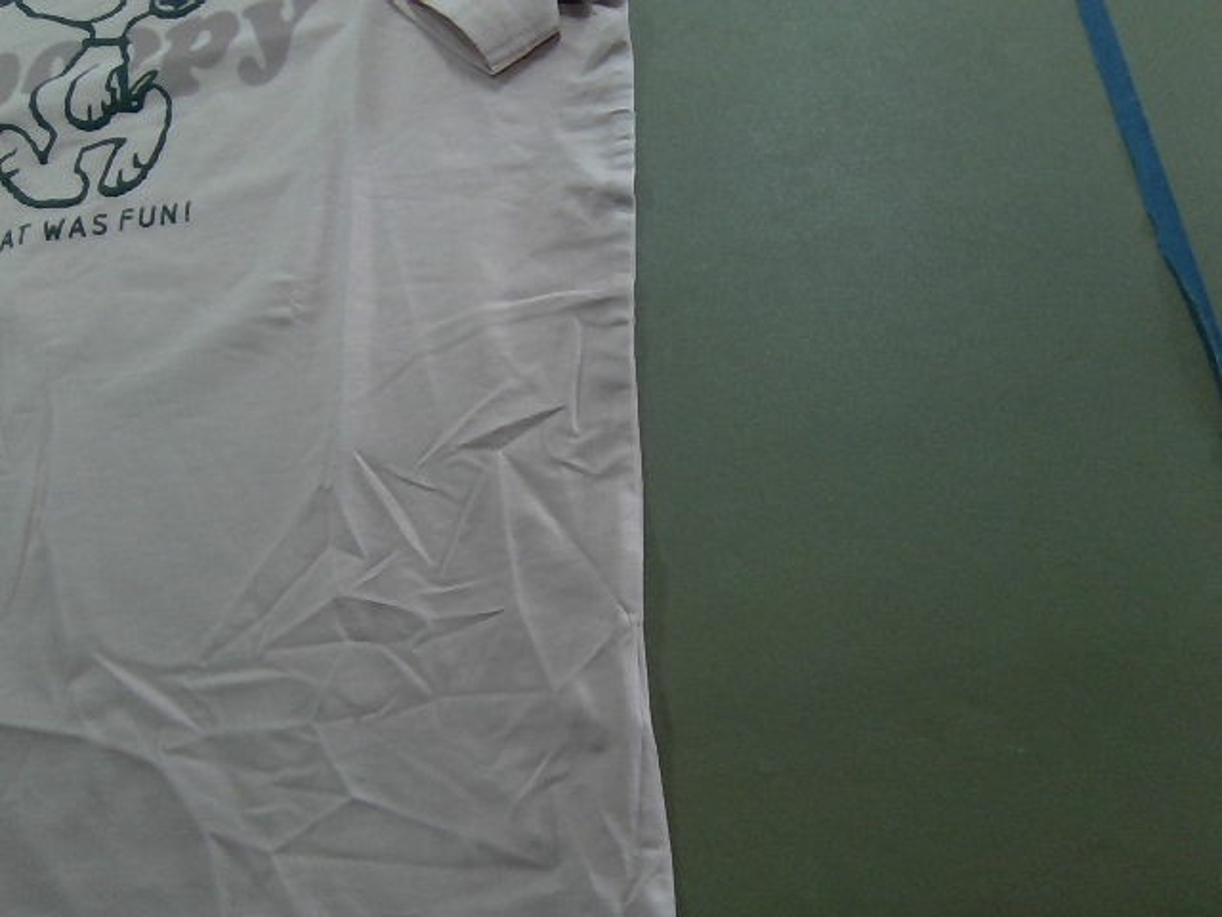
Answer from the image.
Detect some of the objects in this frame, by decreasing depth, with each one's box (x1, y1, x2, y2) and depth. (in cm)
white t-shirt: [0, 0, 674, 917], 32.2 cm
blue tape strip: [1077, 0, 1222, 394], 29.8 cm

